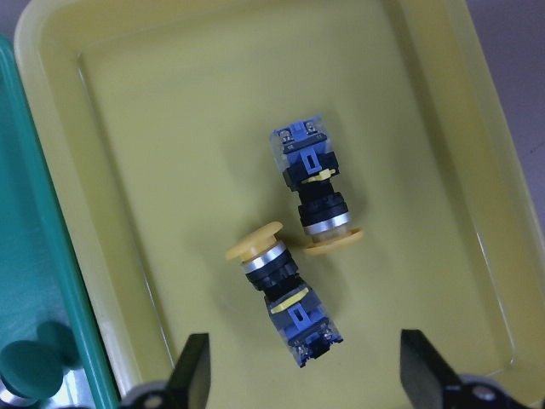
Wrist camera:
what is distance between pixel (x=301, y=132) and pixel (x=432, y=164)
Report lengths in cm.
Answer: 10.0 centimetres
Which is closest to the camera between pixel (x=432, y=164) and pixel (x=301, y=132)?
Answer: pixel (x=301, y=132)
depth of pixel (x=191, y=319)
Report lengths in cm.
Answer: 24.7 centimetres
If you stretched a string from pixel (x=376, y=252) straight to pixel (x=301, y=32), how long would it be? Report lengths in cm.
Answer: 15.3 centimetres
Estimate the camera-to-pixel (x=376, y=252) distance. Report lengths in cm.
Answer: 25.9 centimetres
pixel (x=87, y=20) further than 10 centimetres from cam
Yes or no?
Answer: yes
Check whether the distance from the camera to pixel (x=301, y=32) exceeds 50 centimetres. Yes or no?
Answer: no
